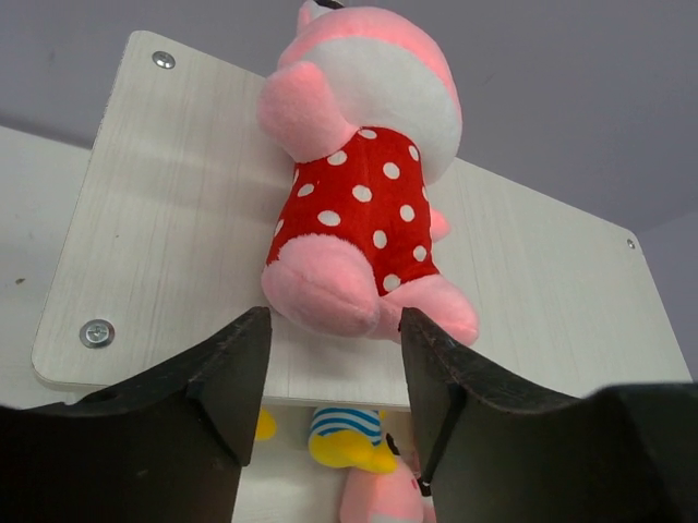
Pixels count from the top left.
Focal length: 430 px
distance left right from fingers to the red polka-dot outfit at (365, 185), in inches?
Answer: The left/right gap between the gripper fingers and the red polka-dot outfit at (365, 185) measures 0.5 inches to the right.
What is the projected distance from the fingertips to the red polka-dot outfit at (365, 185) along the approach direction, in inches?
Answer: Along the gripper's pointing direction, the red polka-dot outfit at (365, 185) lies ahead of the fingertips by 2.3 inches.
